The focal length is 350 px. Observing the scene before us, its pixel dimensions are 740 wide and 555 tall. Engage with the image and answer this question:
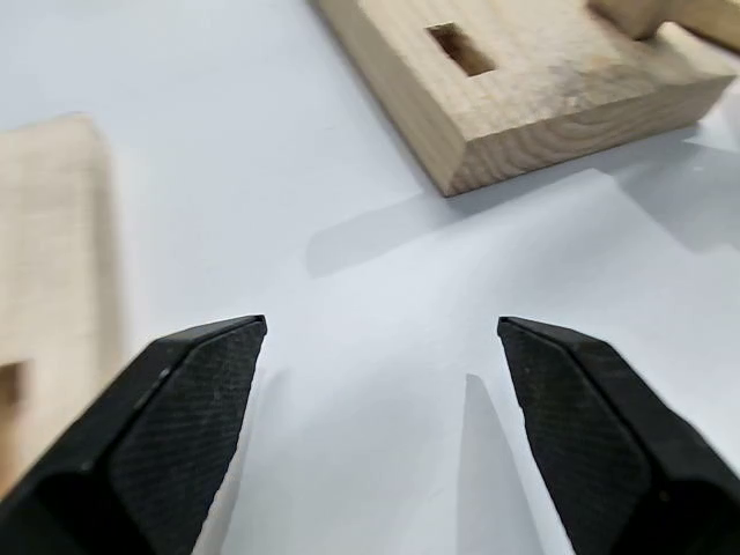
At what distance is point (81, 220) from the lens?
110 mm

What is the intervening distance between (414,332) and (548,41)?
0.15 meters

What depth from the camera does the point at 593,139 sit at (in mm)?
157

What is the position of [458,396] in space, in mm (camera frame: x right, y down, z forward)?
(25, 29, 109)

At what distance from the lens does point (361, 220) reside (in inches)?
5.57

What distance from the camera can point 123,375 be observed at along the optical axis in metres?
0.06

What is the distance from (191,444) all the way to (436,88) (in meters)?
0.14

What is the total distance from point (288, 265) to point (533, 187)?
11.1 centimetres

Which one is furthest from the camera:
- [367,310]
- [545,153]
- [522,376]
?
[545,153]

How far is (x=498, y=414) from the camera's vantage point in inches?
4.20

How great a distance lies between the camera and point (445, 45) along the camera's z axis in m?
0.17

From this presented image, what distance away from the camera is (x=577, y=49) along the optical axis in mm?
155

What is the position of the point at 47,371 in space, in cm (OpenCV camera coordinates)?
(-8.3, 1.7, 8.8)

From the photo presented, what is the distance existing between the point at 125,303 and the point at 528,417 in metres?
0.13

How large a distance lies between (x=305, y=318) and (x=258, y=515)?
57 millimetres

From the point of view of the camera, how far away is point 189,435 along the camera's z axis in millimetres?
64

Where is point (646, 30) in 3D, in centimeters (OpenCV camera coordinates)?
(12.4, -12.5, 15.8)

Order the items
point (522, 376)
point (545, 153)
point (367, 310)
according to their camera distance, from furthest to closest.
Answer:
1. point (545, 153)
2. point (367, 310)
3. point (522, 376)

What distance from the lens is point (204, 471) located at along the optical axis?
69 millimetres

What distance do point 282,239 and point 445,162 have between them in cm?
7.2

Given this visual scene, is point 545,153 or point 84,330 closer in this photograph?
point 84,330

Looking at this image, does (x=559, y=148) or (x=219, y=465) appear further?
(x=559, y=148)

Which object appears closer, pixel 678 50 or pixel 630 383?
pixel 630 383
